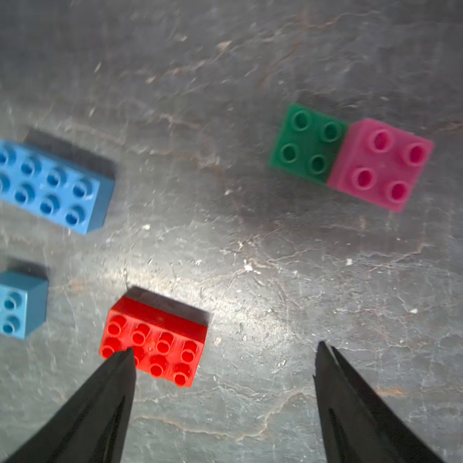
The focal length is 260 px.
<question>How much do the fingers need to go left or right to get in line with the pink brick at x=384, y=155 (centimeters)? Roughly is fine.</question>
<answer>7 cm to the right</answer>
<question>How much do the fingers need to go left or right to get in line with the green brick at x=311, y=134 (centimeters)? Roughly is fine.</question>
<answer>4 cm to the right</answer>
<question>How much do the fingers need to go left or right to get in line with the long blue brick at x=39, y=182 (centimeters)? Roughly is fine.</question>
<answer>11 cm to the left</answer>
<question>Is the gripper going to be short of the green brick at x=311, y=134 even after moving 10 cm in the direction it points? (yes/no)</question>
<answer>No</answer>
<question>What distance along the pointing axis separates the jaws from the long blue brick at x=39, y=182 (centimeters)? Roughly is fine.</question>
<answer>8 cm</answer>
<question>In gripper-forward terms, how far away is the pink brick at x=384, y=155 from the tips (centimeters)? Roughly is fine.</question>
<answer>6 cm</answer>
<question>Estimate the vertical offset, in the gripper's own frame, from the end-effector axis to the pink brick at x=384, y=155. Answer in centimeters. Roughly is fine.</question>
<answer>6 cm up</answer>
